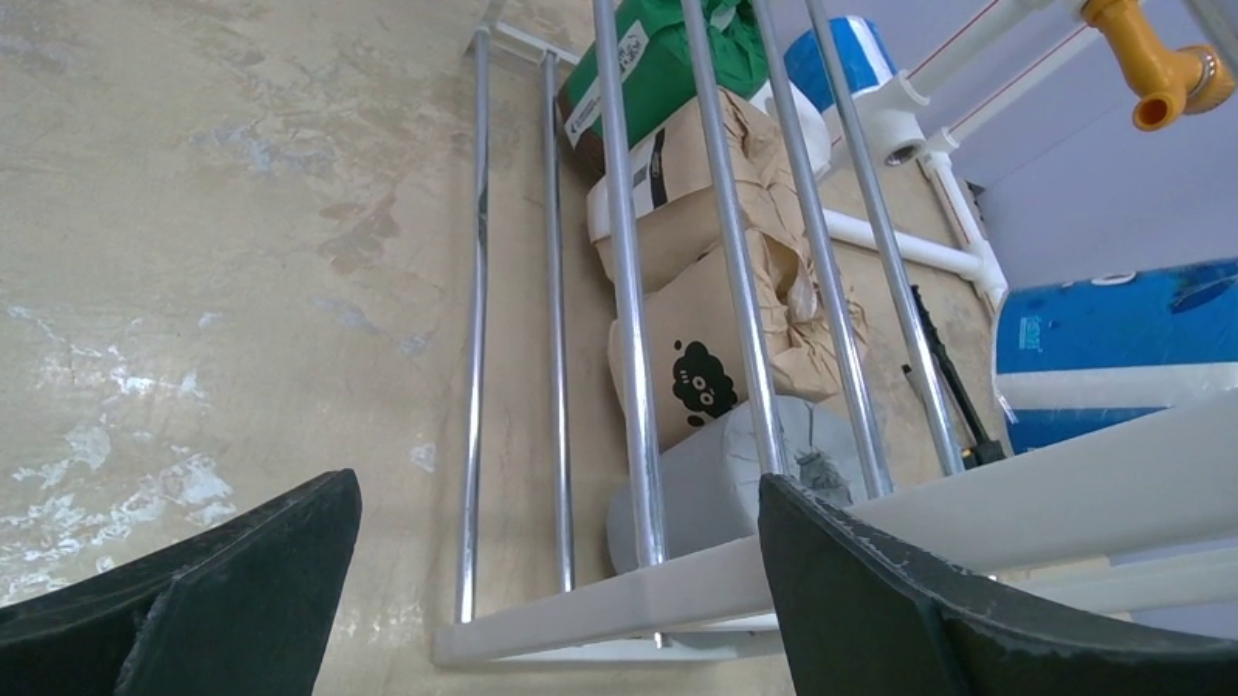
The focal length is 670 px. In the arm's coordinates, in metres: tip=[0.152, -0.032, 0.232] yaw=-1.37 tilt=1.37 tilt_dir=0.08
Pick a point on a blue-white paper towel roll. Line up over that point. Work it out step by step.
Blue-white paper towel roll: pixel (1116, 344)
Spot straight below the gripper: (340, 621)
Error right in the picture ≈ 0.298 m
Error up in the picture ≈ 0.119 m
Picture right, in the arm's axes = (cos(yaw), sin(yaw)) = (cos(-1.37), sin(-1.37)) = (0.199, -0.980)
Picture up, in the arm's axes = (-sin(yaw), cos(yaw)) = (0.980, 0.199)
Move = error right × picture right + error up × picture up = 0.298 × (0.199, -0.980) + 0.119 × (0.980, 0.199) = (0.176, -0.268) m
New position = tip + move = (0.152, -0.032) + (0.176, -0.268) = (0.328, -0.300) m
Length of the move = √(0.176² + (-0.268)²) = 0.321 m
Lined up already (within 0.02 m)? 0.321 ≥ 0.02, so no
